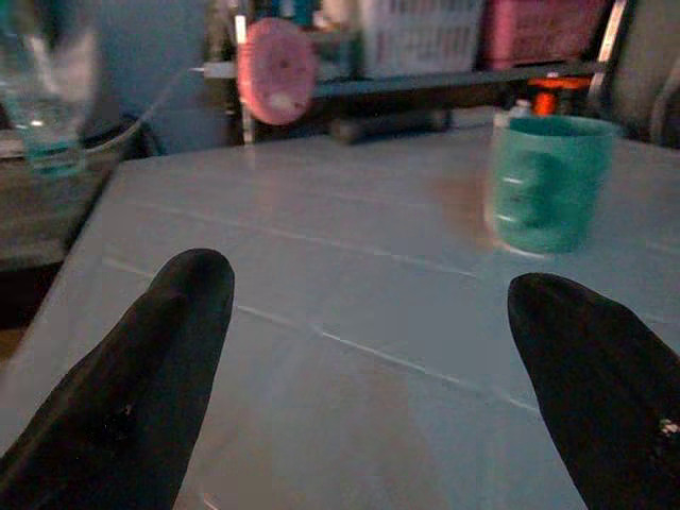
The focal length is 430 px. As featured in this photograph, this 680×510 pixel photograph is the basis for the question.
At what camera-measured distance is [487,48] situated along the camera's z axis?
0.80m

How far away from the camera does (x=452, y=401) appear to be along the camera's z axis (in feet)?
0.66

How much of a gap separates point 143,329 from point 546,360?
0.243 feet

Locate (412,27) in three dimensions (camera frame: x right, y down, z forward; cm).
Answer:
(11.3, -37.0, 70.6)

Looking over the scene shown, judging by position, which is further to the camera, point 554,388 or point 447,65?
point 447,65

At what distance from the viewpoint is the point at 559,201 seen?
0.954 feet

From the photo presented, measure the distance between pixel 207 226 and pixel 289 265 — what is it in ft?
0.39

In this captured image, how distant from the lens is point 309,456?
0.586 feet

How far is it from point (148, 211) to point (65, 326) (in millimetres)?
202

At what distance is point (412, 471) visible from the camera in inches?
6.71

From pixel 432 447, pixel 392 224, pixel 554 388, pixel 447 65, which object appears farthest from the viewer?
pixel 447 65

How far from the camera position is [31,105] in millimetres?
536

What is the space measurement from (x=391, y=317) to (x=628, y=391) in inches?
7.89

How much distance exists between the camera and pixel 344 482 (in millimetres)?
167

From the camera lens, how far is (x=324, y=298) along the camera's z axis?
28.6 centimetres

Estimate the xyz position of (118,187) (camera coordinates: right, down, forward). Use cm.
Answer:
(-28.2, -8.1, 53.8)

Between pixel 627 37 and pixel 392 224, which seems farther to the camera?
pixel 627 37

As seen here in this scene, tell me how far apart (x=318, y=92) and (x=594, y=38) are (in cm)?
58.6

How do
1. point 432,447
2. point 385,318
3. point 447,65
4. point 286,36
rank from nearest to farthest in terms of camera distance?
point 432,447
point 385,318
point 286,36
point 447,65

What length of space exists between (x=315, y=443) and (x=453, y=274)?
0.541 ft

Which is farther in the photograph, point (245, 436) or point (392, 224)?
point (392, 224)

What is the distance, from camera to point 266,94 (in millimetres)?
622

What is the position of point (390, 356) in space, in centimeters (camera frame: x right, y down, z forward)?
(2.5, 5.6, 23.2)
